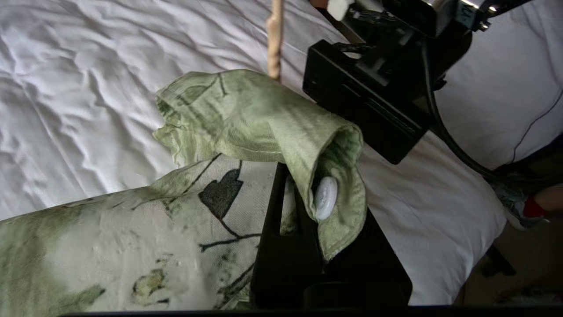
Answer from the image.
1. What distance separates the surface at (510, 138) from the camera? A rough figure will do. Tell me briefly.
90 centimetres or so.
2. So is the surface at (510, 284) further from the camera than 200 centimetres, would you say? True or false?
False
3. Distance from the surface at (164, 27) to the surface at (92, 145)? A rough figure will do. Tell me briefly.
26 centimetres or so.
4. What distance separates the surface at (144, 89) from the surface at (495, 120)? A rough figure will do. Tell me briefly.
Roughly 101 centimetres.
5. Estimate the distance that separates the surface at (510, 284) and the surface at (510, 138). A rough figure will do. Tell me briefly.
About 56 centimetres apart.
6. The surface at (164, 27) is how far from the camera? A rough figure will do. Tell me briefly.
Its depth is about 50 centimetres.
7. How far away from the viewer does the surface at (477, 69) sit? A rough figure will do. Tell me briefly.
It's 88 centimetres away.
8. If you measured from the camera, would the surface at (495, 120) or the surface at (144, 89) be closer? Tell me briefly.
Going with the surface at (144, 89).
